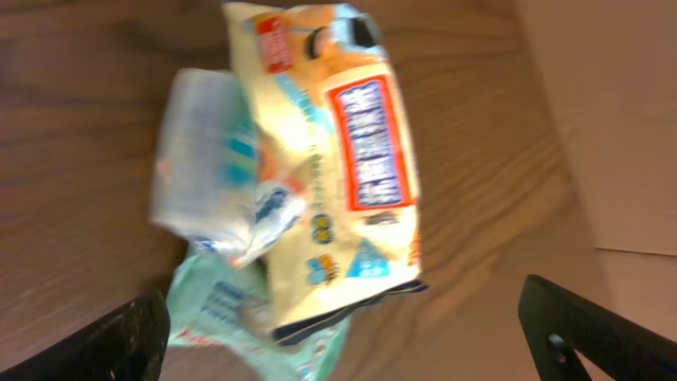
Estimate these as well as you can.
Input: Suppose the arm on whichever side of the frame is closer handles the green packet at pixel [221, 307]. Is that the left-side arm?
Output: Yes
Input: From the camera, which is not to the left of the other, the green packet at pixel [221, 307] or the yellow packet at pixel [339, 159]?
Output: The yellow packet
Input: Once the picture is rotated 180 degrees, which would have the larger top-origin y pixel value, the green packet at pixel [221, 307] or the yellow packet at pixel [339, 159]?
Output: The yellow packet
